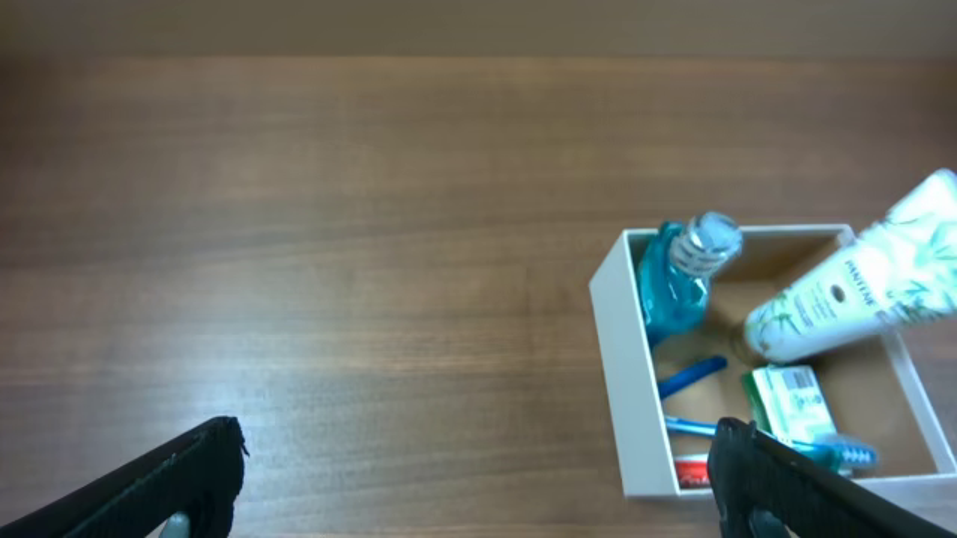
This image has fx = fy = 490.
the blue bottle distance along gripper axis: 19.2 centimetres.
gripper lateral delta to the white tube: 24.9 centimetres right.
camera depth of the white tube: 29.5 centimetres.
